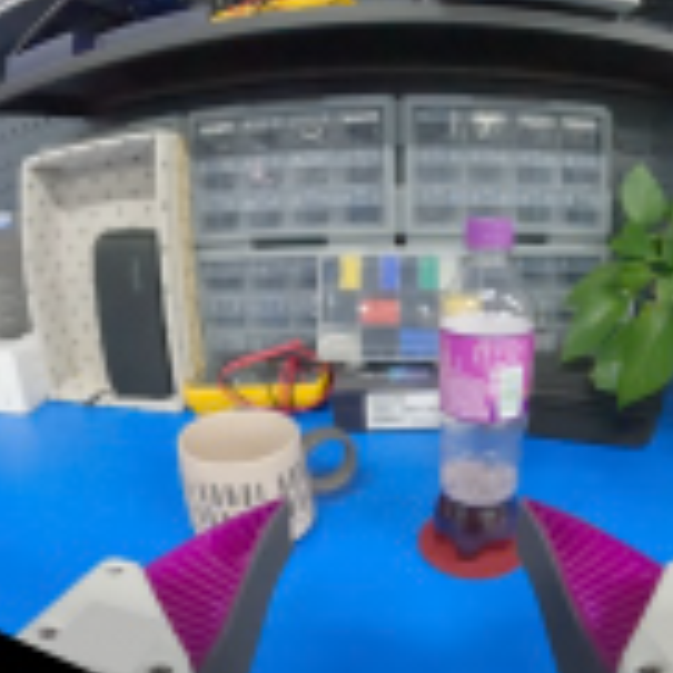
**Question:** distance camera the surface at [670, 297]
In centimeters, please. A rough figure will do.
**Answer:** Approximately 36 centimeters.

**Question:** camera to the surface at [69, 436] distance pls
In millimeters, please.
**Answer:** Estimated at 531 millimeters.

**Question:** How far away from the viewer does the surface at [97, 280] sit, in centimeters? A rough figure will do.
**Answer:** Roughly 57 centimeters.

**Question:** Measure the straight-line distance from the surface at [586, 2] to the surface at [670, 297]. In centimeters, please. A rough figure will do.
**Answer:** 31 centimeters

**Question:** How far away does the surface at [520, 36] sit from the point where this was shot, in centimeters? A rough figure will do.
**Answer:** It's about 43 centimeters away.

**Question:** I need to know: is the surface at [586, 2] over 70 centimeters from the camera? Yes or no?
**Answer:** no

